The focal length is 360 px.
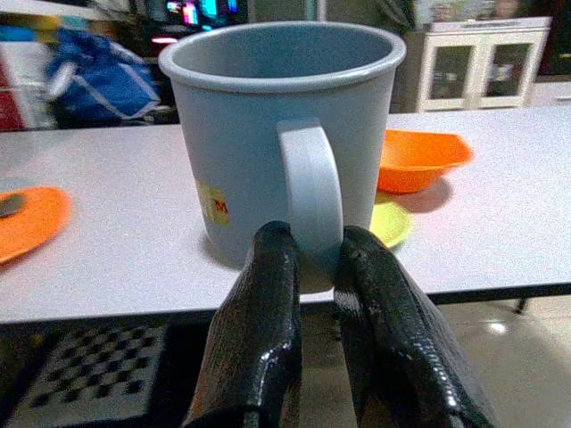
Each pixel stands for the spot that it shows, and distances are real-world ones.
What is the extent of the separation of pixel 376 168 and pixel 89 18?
139.9 cm

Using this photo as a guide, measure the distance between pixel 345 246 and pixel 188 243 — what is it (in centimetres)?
33.7

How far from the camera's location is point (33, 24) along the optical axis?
966mm

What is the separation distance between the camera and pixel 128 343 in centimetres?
87.7

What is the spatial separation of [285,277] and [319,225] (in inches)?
0.74

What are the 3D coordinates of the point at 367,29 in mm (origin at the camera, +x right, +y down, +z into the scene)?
(30, -68, 135)

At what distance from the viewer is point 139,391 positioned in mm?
758

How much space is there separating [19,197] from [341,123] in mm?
542

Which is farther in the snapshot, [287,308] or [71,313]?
[71,313]

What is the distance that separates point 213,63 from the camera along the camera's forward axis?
0.146m

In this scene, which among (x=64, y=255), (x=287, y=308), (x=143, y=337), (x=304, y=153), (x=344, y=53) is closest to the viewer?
(x=287, y=308)

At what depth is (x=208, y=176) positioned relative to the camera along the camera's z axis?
0.414ft

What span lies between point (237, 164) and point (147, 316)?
242 millimetres

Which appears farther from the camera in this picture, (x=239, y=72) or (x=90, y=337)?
(x=90, y=337)

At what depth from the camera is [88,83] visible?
95.8 centimetres

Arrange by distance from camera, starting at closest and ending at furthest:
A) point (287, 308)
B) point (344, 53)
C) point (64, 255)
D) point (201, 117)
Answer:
point (287, 308) < point (201, 117) < point (344, 53) < point (64, 255)

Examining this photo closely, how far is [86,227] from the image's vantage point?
0.434 m

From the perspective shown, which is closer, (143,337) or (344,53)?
(344,53)

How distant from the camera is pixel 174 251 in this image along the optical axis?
38.6 cm

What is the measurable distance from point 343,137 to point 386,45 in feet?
0.147

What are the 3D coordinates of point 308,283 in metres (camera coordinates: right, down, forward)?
(0.005, 0.019, 0.093)

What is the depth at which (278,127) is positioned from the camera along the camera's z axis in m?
0.096

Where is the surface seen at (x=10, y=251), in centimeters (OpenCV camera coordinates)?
(-29.4, 4.3, 38.2)
